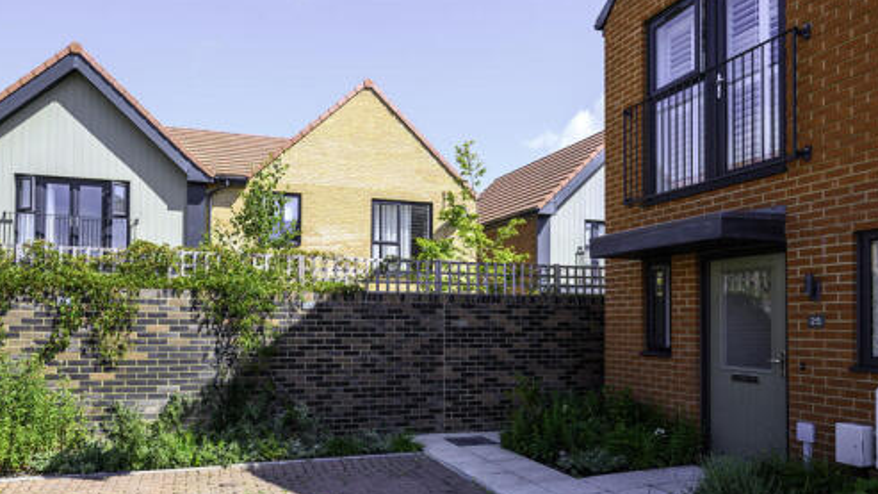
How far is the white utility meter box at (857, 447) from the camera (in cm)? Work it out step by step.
Edge pixels: (854, 423), (854, 467)
Physical size ≈ 33.9 cm
Apparent size = 467 - 423 = 44 px
Focal length ≈ 620 px
Distance from the camera = focal length * physical size / apparent size = 620 * 33.9 / 44 = 477.7 cm
